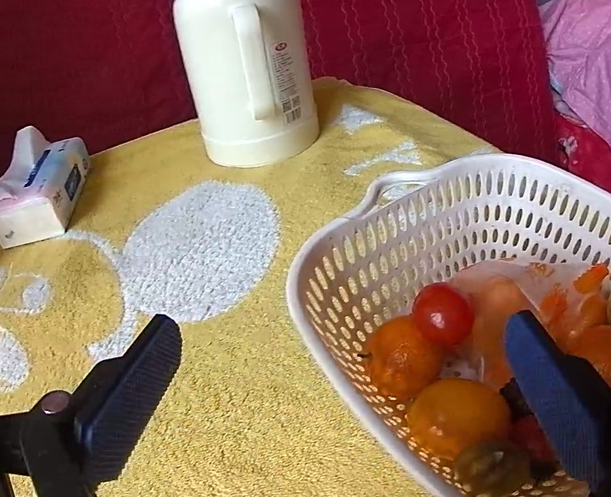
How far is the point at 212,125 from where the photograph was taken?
1.222 feet

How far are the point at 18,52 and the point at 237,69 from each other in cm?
74.2

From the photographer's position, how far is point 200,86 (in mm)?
350

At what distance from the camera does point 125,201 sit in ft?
1.233

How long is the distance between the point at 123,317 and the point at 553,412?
0.852 ft

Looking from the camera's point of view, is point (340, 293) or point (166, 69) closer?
point (340, 293)

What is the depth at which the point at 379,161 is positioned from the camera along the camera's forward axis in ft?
1.167

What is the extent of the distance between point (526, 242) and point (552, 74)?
1.168 m

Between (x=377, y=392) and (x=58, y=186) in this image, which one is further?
(x=58, y=186)

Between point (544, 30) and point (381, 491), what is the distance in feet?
4.608

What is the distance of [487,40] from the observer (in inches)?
34.12

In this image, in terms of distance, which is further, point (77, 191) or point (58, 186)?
point (77, 191)

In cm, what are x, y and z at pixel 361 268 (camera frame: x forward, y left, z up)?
(20.1, -2.8, -1.0)

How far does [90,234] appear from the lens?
1.117 ft

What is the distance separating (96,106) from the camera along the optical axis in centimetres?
76.4

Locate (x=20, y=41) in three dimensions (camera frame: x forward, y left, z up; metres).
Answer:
(0.653, 0.661, 0.434)

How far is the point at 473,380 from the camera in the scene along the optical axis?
0.159m

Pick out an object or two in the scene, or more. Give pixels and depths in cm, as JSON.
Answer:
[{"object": "kiwi", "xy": [492, 464], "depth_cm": 11.6}, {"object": "cream thermos", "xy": [240, 43], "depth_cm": 28.1}, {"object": "red tomato", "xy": [443, 314], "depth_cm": 15.6}, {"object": "tissue pack", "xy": [37, 194], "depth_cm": 32.2}, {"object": "white slotted basket", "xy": [398, 227], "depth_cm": 20.5}]
